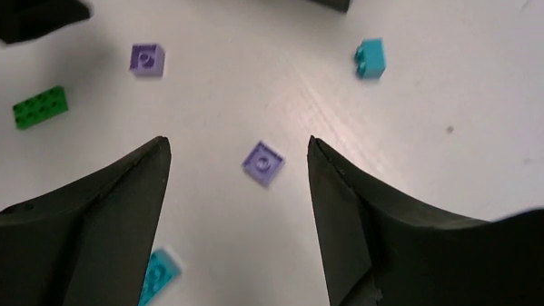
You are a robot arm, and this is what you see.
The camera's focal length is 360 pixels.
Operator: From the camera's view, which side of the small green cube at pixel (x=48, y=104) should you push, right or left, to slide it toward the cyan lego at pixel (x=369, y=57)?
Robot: left
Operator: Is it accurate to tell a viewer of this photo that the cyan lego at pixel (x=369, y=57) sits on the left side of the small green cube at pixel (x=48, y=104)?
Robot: no
